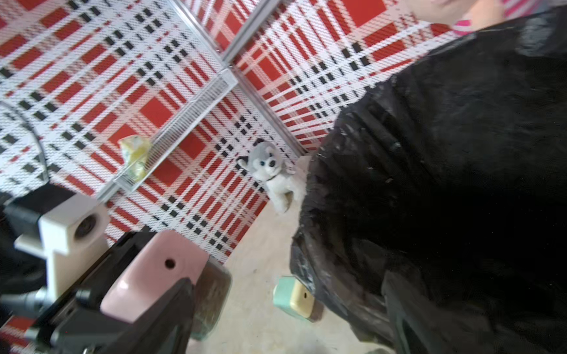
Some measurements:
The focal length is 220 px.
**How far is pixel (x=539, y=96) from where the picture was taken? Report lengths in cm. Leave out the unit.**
17.7

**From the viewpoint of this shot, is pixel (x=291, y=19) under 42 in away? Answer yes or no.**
yes

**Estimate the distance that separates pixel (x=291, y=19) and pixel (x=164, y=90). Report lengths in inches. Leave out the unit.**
18.5

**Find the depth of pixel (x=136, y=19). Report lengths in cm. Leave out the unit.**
66.8

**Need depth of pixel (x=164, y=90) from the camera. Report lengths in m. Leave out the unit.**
0.715

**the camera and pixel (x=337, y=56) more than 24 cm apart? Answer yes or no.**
yes

